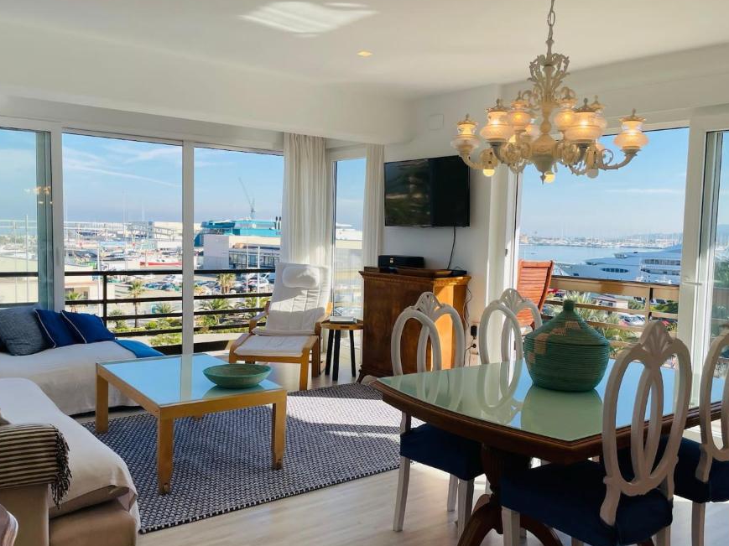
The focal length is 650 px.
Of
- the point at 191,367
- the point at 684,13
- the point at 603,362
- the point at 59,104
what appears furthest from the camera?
the point at 59,104

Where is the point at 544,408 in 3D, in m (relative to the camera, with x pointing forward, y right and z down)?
(2.49, 0.69, 0.52)

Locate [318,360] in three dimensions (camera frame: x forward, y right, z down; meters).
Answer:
(5.92, -0.42, 0.79)

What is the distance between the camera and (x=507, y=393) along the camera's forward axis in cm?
273

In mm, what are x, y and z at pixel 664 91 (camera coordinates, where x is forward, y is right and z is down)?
(4492, 2058, -1247)

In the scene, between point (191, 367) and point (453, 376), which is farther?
point (191, 367)

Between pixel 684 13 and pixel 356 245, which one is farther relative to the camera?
pixel 356 245

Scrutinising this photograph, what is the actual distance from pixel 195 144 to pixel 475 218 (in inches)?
113

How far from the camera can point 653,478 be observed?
7.04 feet

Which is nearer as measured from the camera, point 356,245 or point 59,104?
point 59,104

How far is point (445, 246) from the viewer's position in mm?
5896

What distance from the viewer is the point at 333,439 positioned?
13.8 feet

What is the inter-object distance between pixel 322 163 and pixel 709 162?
3.97m

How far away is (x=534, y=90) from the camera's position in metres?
3.10

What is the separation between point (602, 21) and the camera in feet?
12.3

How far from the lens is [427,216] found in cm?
585

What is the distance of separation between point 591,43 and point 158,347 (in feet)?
15.9

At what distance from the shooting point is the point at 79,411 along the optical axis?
453 centimetres

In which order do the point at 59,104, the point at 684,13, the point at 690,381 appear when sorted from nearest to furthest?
the point at 690,381 < the point at 684,13 < the point at 59,104

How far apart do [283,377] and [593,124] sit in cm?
407

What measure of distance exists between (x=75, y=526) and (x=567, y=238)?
5.07 meters

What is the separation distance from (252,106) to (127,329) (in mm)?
2732

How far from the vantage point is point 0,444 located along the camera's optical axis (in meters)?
2.22
